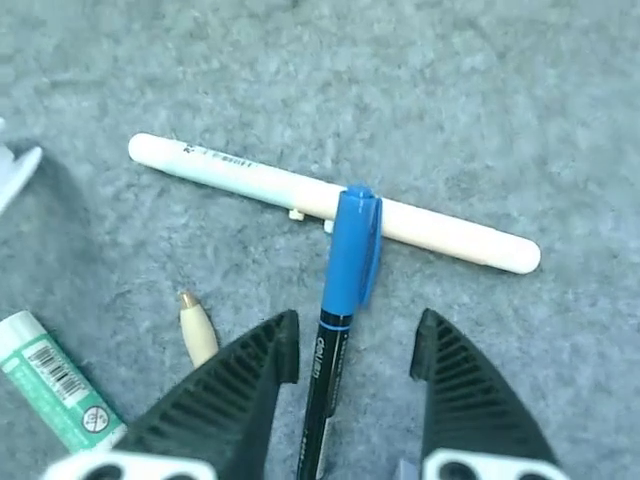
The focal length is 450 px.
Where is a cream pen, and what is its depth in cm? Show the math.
Position in the image: (197, 331)
Endpoints: (182, 331), (211, 324)
Size in pixels = sqrt((211 - 182)**2 + (331 - 324)**2) = 30 px
Actual size ~ 1.0 cm
Depth = focal length * actual size / size in pixels = 450 * 1.0 / 30 = 15.0 cm
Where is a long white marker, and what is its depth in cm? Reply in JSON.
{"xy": [241, 180], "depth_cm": 15.3}
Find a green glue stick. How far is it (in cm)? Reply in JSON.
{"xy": [50, 384], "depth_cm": 17.0}
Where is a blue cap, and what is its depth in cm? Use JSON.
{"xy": [352, 251], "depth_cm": 13.8}
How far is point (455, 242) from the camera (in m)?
0.143
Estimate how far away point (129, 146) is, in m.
0.161
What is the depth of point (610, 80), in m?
0.137
